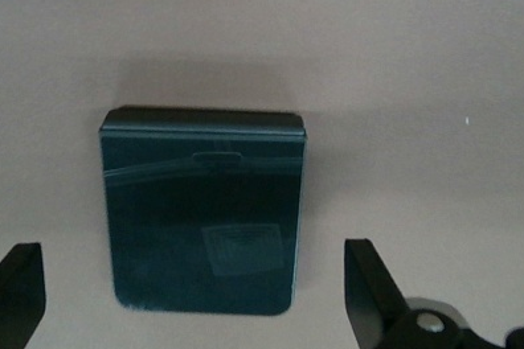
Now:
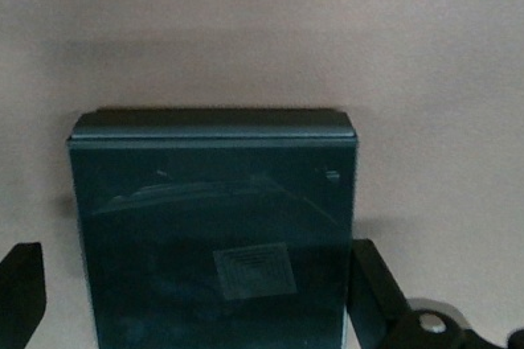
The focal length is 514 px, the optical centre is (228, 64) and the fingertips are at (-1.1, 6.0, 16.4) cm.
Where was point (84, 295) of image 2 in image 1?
[99, 246]
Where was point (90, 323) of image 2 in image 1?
[107, 263]
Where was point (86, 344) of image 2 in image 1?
[101, 282]
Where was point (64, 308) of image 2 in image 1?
[82, 257]
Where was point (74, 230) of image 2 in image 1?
[100, 197]
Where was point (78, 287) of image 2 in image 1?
[95, 240]
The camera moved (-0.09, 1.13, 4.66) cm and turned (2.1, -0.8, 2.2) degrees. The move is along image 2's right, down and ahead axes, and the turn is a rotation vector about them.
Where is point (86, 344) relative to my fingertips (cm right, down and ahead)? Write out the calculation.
In image 1: (101, 282)
Lens distortion: small
Without the rotation = (101, 282) rotated by (-2.1, 0.8, -2.2) degrees = (115, 309)
Disparity in y = 309 - 344 = -35 px
Pixels from centre = 309 - 64 = 245 px
Depth = (focal length * move down - pixels from centre * move ahead) / disparity = (514 * 1.13 - 245 * 4.66) / (-35) = (580.82 - 1141.7) / (-35) = -560.88 / (-35) = 16.0 cm
Right of the camera = (x - centre x) * depth / focal length = (86 - 228) * 16.0 / 514 = -4.4 cm
Down from the camera = (y - centre y) * depth / focal length = (344 - 64) * 16.0 / 514 = 8.7 cm
From the fingertips = (right, down, depth) - fingertips = (-4.4, 8.7, 16.0) - (-1.1, 6.0, 16.4) = (-3.3, 2.7, -0.4) cm
Between the fingers? no
